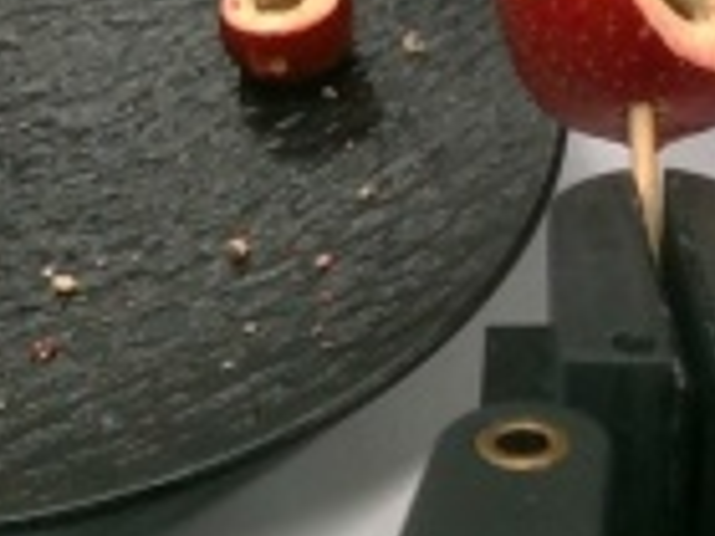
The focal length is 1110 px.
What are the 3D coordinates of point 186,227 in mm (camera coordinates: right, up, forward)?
(-32, 8, 225)

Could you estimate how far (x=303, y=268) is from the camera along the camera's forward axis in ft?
0.694

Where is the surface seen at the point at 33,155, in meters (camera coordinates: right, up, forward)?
(-0.066, 0.024, 0.242)

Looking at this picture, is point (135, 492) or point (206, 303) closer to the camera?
point (135, 492)

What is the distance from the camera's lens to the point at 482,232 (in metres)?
0.206

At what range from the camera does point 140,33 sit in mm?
270

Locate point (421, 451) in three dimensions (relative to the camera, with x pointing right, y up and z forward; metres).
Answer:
(0.012, -0.032, 0.199)

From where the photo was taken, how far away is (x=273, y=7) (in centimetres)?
25.3

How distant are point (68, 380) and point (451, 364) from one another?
6.7cm

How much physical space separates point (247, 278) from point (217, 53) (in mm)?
74

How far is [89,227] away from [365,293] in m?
0.060

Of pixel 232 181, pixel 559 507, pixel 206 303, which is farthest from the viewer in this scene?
pixel 232 181

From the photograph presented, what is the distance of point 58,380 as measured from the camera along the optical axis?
0.648ft

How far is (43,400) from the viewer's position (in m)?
0.194

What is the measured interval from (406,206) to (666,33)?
12.8 cm

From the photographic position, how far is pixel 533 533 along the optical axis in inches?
2.50

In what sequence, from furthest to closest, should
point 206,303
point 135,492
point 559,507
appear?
point 206,303, point 135,492, point 559,507

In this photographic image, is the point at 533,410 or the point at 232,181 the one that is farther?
the point at 232,181

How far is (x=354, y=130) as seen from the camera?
24.0cm

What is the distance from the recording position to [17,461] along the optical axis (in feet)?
0.592

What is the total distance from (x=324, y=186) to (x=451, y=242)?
0.035 m
